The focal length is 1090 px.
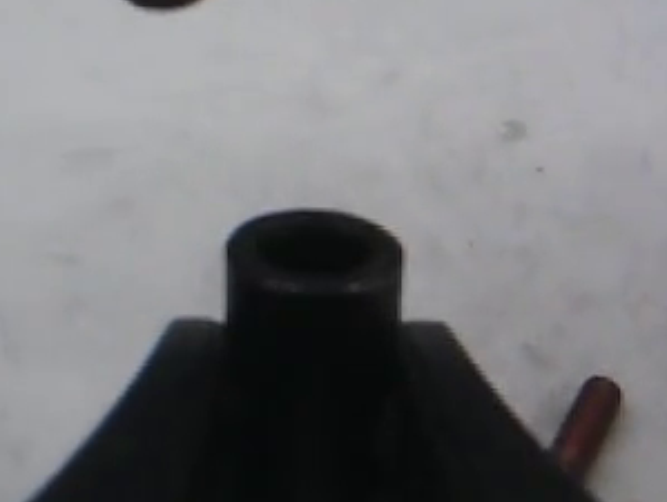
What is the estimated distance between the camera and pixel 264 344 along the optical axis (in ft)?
0.35

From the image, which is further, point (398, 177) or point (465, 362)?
point (398, 177)

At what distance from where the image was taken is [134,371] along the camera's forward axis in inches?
11.37

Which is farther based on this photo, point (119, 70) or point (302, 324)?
point (119, 70)

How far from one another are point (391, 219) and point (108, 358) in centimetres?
8.8

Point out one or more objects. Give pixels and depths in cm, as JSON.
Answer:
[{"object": "black sleeve", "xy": [313, 384], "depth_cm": 10.8}]

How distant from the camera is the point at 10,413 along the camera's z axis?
28.2 cm

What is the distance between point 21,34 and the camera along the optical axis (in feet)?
1.23

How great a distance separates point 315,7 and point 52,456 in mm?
182

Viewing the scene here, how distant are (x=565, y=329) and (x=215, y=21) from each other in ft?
0.54

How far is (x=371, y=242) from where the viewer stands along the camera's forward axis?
116mm

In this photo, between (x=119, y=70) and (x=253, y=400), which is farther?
(x=119, y=70)

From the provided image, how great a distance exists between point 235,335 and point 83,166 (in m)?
0.24

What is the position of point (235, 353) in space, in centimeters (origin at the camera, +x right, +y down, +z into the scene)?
(-1.0, 1.0, 11.1)

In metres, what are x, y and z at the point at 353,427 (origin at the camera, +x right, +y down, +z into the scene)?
(0.002, 0.017, 0.112)

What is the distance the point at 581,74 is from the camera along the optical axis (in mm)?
355

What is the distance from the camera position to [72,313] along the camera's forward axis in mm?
300

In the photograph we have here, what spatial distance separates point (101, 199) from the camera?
1.070 ft
